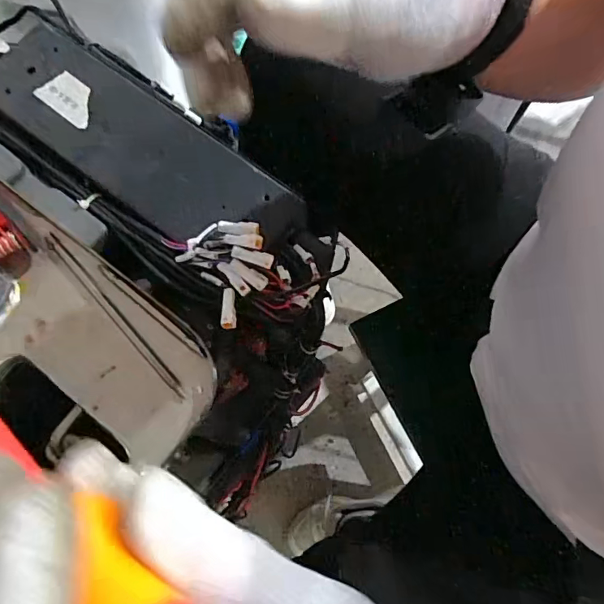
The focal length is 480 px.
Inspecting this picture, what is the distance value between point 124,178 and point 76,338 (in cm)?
11.8

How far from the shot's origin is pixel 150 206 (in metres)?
0.331

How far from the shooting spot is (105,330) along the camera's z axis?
12.07 inches

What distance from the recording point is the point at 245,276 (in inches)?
11.96

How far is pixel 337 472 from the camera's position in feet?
2.770

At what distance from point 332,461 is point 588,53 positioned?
710 millimetres

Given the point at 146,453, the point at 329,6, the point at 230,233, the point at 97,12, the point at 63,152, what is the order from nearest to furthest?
1. the point at 329,6
2. the point at 146,453
3. the point at 230,233
4. the point at 63,152
5. the point at 97,12

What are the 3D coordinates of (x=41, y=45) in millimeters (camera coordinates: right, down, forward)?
(-205, -199, 370)

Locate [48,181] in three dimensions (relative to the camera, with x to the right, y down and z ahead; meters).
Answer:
(-0.189, -0.088, 0.347)

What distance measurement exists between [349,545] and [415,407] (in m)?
0.176

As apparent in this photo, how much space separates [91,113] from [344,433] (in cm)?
68.1

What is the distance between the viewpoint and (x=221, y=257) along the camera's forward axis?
0.304m

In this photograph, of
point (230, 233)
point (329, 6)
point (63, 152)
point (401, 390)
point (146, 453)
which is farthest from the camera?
point (401, 390)

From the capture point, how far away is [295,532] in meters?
0.777

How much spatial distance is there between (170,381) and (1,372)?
11.2 cm

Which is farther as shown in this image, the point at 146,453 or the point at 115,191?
the point at 115,191

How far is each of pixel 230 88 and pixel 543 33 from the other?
0.219m

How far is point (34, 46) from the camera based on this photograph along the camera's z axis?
0.370 metres

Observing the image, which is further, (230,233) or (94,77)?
(94,77)

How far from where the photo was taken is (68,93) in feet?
1.174

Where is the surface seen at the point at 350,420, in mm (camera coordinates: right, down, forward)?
(85, 220, 875)

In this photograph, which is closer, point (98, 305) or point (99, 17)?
point (98, 305)

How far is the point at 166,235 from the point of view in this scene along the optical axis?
327 millimetres
